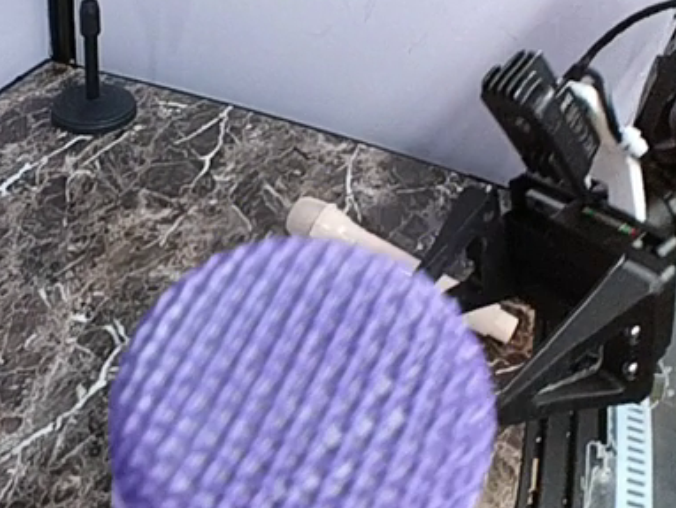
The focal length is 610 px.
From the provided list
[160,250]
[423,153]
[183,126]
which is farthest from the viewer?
[423,153]

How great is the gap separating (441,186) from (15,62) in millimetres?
611

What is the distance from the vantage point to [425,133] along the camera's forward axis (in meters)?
0.808

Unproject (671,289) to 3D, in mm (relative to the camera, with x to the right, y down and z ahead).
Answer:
(134, 14, 220)

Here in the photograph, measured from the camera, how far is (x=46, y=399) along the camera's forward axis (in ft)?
1.335

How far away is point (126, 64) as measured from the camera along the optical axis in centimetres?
86.1

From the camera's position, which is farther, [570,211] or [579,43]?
[579,43]

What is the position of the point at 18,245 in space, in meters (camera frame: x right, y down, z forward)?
(-0.297, -0.008, 0.514)

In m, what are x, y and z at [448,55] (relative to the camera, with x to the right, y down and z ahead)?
(0.143, -0.245, 0.729)

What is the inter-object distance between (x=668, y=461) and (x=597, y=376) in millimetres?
316

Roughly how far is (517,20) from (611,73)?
5.29 inches

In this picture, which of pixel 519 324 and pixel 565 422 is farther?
pixel 519 324

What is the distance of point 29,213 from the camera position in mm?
548

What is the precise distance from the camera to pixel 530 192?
294 mm

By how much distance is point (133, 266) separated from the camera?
526 mm

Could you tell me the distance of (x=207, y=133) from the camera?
70.8 centimetres

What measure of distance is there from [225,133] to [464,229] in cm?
48.8

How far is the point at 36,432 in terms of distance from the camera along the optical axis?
386mm

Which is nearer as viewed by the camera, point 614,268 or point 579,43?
point 614,268

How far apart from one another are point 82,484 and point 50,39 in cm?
71.2

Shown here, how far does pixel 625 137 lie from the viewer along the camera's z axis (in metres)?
0.233

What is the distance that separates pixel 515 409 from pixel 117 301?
370mm

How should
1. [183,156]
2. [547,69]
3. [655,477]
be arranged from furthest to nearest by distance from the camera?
[183,156], [655,477], [547,69]
